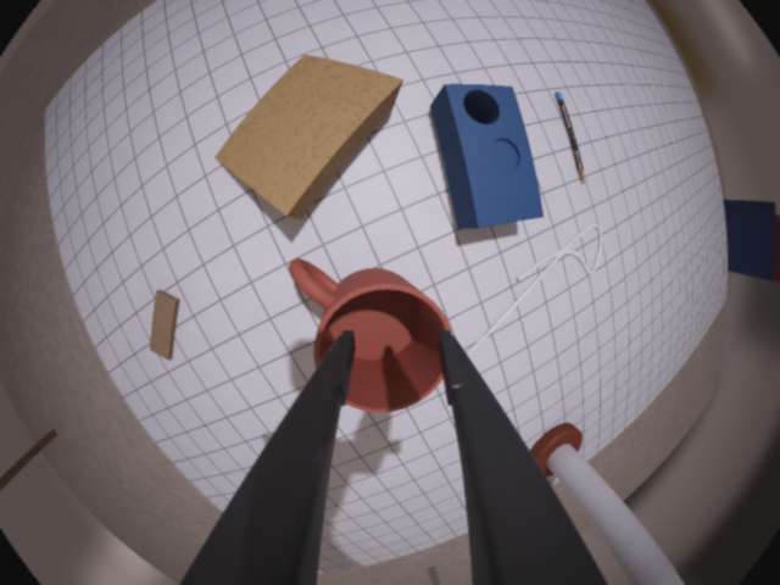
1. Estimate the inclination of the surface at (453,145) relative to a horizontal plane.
around 90°
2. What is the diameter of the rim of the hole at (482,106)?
around 3cm
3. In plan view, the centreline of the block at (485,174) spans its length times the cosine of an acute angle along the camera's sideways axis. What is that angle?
around 78°
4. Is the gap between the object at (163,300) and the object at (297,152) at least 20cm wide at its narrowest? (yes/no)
no
